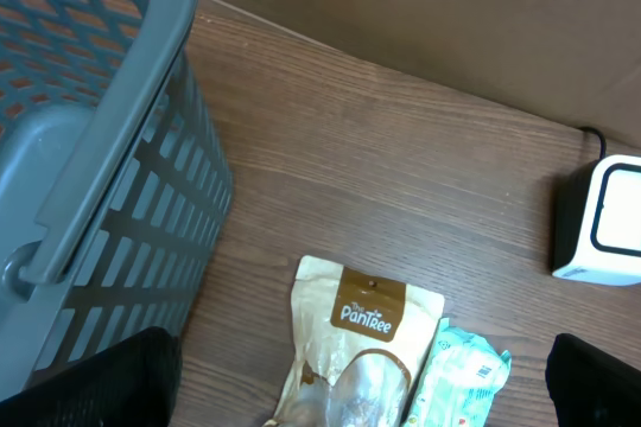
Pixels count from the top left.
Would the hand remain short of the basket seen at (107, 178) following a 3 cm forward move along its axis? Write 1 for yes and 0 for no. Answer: 1
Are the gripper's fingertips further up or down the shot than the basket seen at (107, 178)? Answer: down
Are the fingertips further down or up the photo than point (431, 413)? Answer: up
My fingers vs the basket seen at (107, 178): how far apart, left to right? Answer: 8.8 cm left
